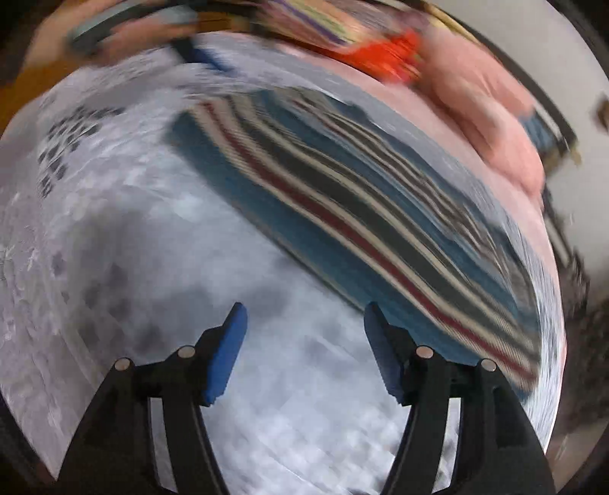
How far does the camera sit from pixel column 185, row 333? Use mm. 123 mm
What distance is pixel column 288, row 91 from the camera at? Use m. 0.317 m
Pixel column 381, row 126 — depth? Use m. 0.359 m
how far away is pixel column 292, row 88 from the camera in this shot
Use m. 0.337 m
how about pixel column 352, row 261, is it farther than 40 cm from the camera no
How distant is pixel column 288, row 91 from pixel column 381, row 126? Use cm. 17.3 cm
